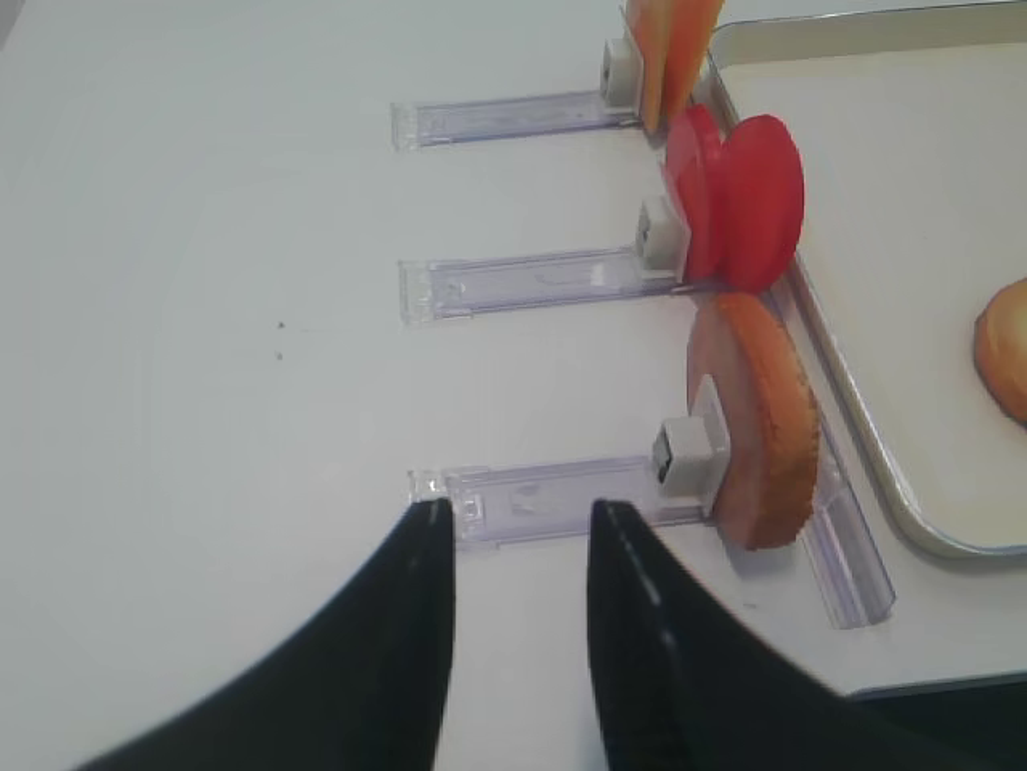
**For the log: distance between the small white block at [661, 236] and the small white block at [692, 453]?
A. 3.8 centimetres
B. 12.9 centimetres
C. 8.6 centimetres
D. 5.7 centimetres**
B

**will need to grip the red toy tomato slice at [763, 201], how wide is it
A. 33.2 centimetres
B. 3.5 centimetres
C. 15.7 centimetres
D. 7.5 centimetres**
B

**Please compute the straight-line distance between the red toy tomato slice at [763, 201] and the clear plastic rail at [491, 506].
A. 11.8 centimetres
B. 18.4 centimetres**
B

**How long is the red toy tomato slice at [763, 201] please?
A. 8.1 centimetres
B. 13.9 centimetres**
A

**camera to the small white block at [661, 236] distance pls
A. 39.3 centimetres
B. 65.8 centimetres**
A

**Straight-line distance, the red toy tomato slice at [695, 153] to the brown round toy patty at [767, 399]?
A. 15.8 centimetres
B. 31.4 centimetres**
A

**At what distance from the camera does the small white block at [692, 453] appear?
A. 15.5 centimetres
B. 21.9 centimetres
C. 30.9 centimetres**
C

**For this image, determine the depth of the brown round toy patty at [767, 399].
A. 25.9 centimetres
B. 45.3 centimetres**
A

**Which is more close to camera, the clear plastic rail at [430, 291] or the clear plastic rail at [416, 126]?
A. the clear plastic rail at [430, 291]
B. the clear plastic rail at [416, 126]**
A

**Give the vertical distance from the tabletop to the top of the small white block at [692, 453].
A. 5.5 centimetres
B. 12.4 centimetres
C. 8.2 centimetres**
A

